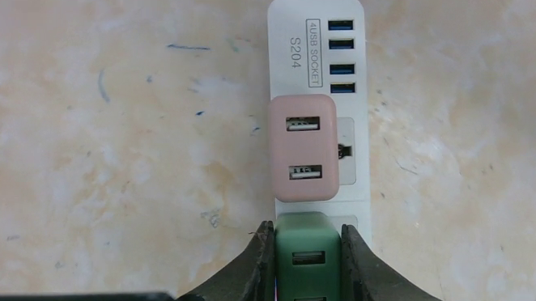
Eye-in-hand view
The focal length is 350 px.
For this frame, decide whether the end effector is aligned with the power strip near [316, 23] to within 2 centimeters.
No.
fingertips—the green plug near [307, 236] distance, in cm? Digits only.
2
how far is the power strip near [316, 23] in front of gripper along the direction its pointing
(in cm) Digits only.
9
